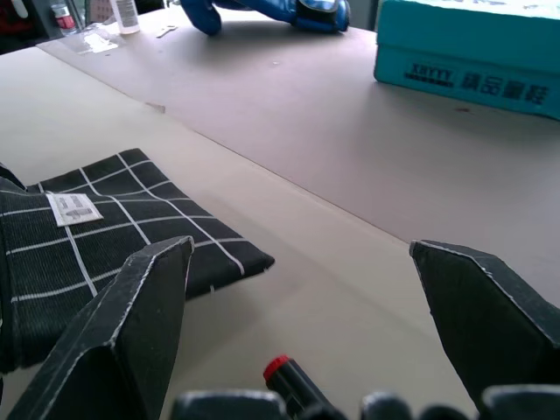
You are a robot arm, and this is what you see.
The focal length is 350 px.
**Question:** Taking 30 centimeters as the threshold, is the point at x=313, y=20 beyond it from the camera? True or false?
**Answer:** True.

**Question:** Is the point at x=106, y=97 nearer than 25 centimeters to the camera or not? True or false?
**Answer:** False.

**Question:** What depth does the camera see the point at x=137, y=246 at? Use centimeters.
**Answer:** 16 centimeters.

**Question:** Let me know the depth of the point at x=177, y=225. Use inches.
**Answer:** 7 inches.

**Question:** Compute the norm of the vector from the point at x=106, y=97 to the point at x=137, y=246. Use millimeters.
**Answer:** 323 millimeters.

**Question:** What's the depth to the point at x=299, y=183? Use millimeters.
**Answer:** 261 millimeters.

